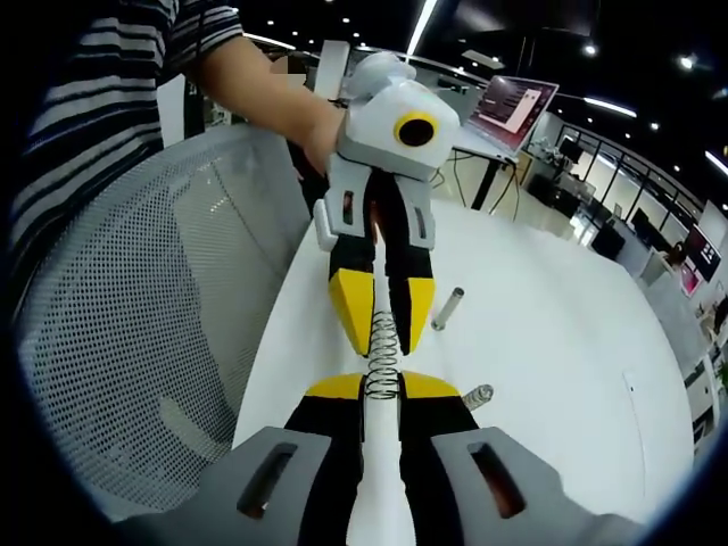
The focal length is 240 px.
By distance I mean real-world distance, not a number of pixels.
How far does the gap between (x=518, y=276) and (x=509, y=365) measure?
196 mm

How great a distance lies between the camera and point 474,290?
1.049ft

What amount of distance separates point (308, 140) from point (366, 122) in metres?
0.090

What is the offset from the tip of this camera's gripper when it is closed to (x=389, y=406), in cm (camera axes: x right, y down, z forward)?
(1.0, 5.5, 5.8)

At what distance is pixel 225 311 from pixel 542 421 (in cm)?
35.7

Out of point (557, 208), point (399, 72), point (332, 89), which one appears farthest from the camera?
point (332, 89)

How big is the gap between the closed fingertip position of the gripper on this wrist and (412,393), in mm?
44

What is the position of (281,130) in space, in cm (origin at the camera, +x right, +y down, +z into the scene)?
(-9.5, -14.5, 20.7)

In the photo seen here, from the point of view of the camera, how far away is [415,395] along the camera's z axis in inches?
3.29

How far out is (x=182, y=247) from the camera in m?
0.167

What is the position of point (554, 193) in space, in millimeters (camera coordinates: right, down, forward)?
(3418, -1442, 3449)

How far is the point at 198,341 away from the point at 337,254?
158mm

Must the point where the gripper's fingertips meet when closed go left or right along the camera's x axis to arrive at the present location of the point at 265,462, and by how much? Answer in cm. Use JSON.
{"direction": "left", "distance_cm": 3.2}

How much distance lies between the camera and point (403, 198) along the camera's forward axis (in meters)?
0.166

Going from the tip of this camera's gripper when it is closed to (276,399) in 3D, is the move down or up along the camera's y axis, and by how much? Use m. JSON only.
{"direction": "down", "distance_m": 0.046}

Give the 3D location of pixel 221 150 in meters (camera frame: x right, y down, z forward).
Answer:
(-0.167, -0.132, 0.203)

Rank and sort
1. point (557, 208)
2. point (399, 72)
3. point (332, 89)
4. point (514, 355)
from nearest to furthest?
point (399, 72) → point (514, 355) → point (557, 208) → point (332, 89)

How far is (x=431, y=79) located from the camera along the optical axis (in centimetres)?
385.6

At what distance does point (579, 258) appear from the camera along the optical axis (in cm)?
51.8

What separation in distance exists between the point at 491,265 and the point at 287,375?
0.350m

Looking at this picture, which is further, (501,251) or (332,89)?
(332,89)

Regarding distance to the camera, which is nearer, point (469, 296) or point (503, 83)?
point (469, 296)

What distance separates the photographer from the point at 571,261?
486 mm

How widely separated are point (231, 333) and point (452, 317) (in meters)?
0.247

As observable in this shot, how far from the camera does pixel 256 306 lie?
9.75 inches

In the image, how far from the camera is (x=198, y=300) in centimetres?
17.8

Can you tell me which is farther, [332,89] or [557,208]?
[332,89]
